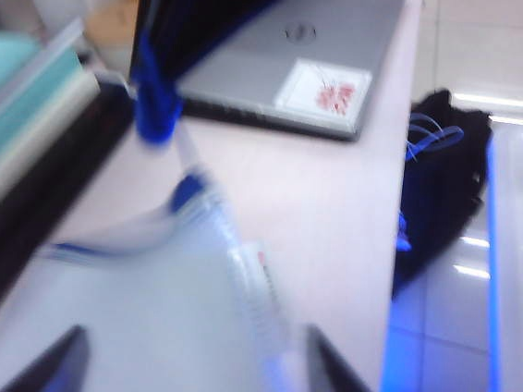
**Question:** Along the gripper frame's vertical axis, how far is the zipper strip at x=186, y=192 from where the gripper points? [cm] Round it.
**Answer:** 15cm down

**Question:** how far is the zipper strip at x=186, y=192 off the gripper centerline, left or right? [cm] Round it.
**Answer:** 4cm to the left

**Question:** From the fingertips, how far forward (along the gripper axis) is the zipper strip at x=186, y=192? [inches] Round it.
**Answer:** roughly 12in

